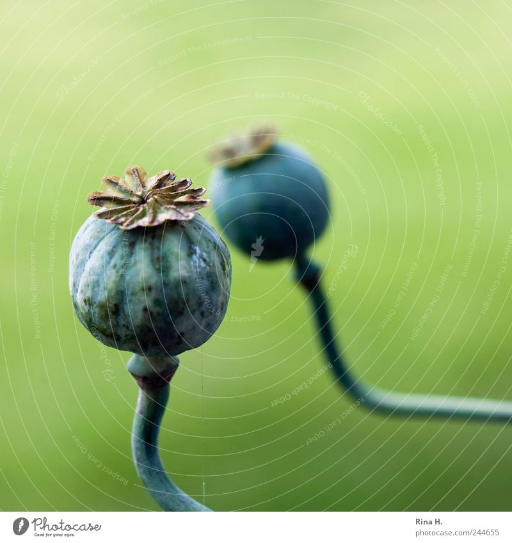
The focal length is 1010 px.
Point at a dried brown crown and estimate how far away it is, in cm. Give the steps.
Position in the image: (146, 199)
Edges: (87, 200), (208, 200)
Size in pixels = 208 − 87 = 121 px
Actual size ≈ 3.0 cm
Depth = focal length × actual size / size in pixels = 1010 × 3.0 / 121 = 25.0 cm
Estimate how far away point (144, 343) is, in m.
0.25
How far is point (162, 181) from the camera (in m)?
0.25
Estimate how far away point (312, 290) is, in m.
0.34
